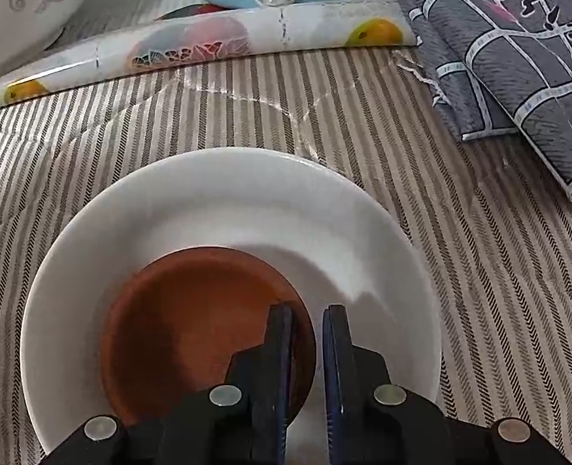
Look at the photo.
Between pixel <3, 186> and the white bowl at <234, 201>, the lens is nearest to the white bowl at <234, 201>.
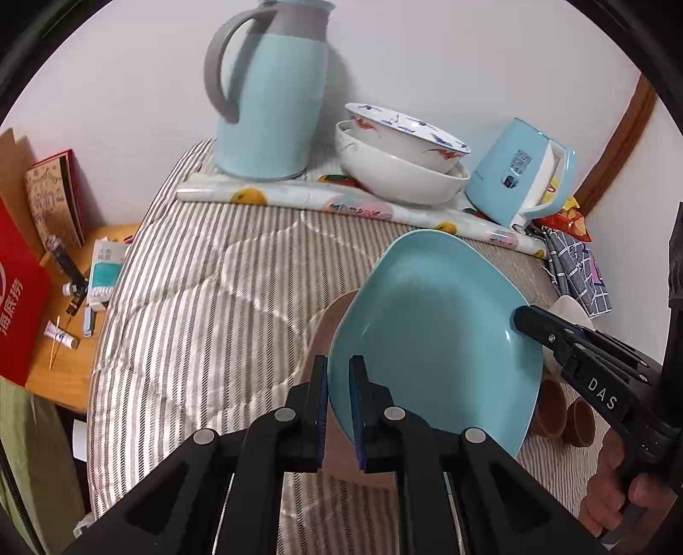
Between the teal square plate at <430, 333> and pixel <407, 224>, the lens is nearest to the teal square plate at <430, 333>.
